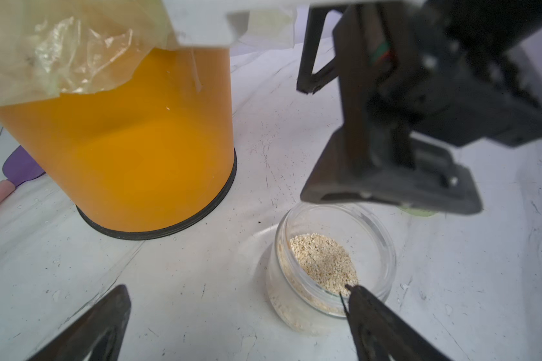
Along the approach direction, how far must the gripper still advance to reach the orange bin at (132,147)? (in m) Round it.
Still 0.10 m.
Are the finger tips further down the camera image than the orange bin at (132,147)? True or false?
True.
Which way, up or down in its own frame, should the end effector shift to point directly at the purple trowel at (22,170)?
Shift down.
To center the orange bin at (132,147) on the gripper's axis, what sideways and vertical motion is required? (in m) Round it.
It's 0.08 m left and 0.03 m up in the gripper's frame.
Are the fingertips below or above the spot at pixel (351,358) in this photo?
The fingertips appear above the spot at pixel (351,358) in the photo.
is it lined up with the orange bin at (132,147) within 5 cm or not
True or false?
False.
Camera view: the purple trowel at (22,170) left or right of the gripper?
That's left.
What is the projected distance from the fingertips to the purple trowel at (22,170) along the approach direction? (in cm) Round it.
22 cm.
